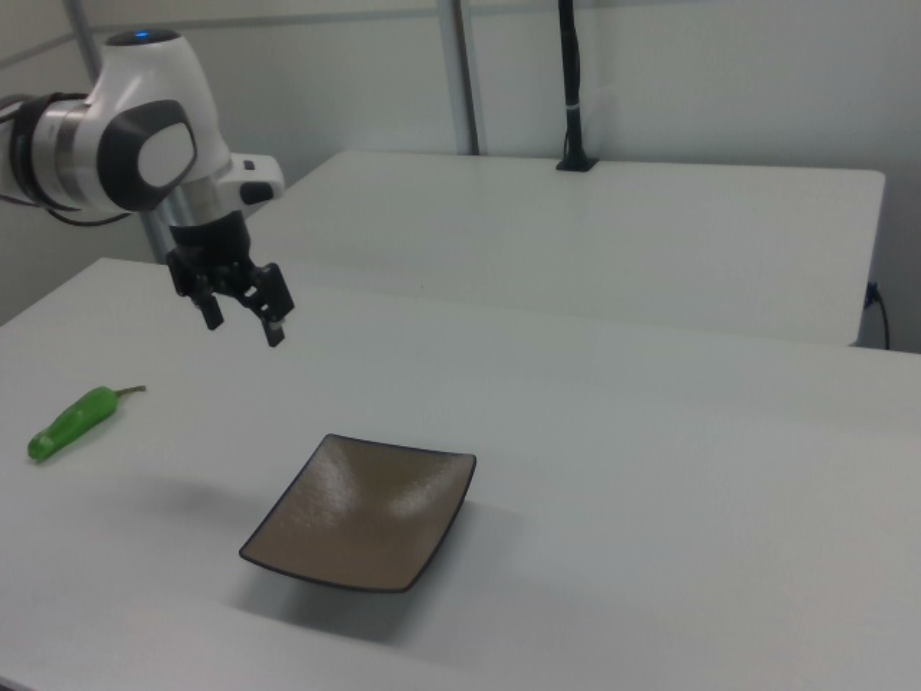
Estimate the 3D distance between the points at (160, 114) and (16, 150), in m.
0.127
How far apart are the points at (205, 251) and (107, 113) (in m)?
0.190
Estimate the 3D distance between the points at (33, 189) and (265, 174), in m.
0.213
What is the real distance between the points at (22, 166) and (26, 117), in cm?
4.3
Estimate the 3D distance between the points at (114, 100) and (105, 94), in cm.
1.2
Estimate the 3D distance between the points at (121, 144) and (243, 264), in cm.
21.7
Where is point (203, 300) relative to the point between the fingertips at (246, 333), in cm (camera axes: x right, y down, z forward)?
-4.7, -3.8, -0.9
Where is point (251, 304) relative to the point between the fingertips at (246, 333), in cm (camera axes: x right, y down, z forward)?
2.1, -3.0, -6.7
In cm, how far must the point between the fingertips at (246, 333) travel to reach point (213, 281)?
8.0
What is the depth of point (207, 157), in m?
0.846
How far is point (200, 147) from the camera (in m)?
0.835
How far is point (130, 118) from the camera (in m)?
0.744
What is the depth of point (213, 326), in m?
1.024
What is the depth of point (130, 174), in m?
0.744
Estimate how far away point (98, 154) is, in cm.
72.9
